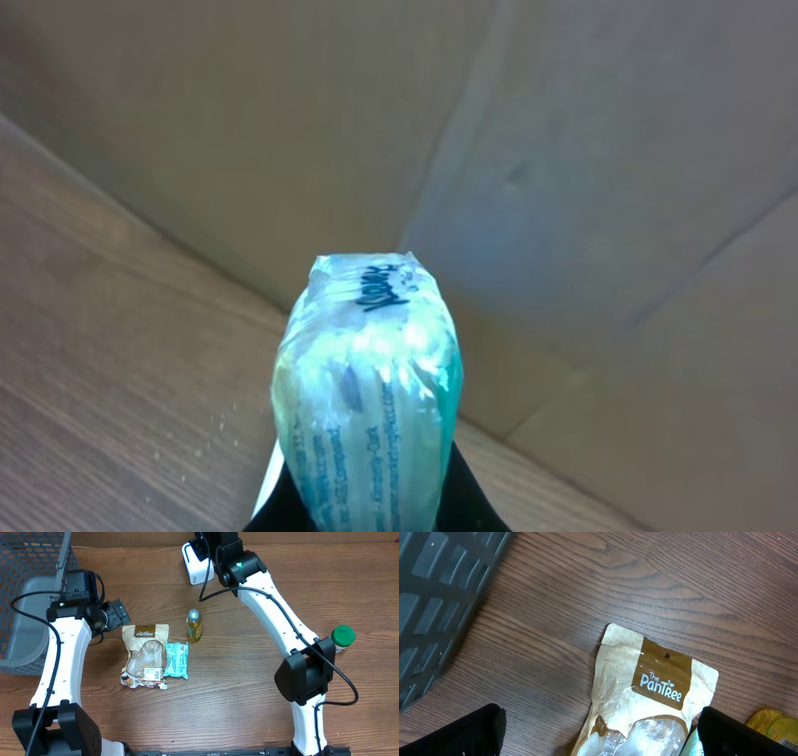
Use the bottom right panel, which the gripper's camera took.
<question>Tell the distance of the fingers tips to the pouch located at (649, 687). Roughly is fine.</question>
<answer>5 inches</answer>
